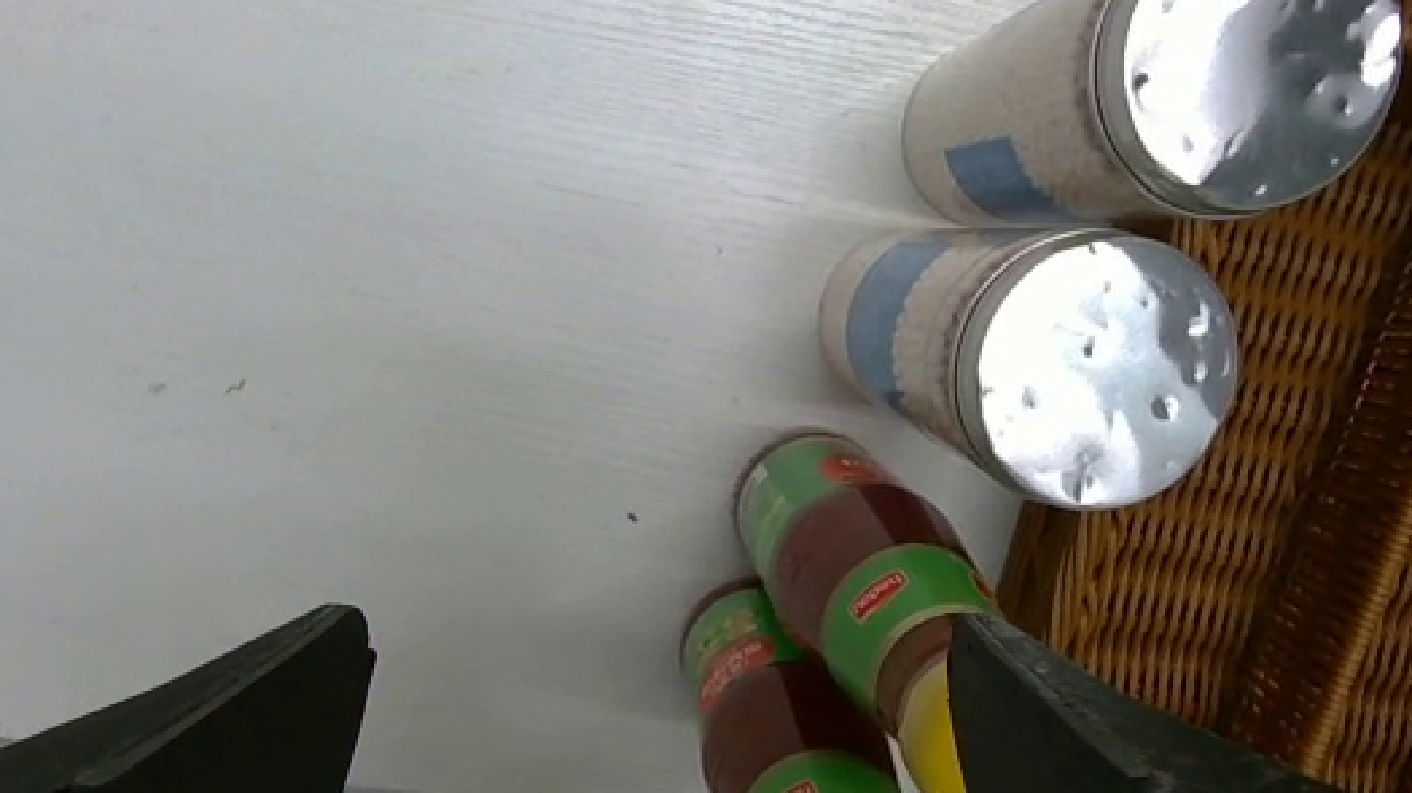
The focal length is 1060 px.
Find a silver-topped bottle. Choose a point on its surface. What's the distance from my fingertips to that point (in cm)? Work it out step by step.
Where the fingertips would meet: pixel (651, 637), depth ~ 14.9 cm
Silver-topped bottle: pixel (1066, 358), depth ~ 21.3 cm
Forward = object depth - fingertip depth = 21.3 - 14.9 = 6.4 cm
Right of the fingertips ~ 8.2 cm
Down from the fingertips ~ -4.9 cm
Total distance = sqrt(forward**2 + right**2 + down**2) = sqrt(6.4**2 + 8.2**2 + (-4.9)**2) = 11.5 cm
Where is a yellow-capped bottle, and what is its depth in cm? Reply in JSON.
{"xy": [797, 762], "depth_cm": 25.4}
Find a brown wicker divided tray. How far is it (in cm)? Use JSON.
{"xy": [1340, 600], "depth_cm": 34.8}
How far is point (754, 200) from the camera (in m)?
0.344
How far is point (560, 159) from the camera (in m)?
0.336
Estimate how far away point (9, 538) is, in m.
0.352
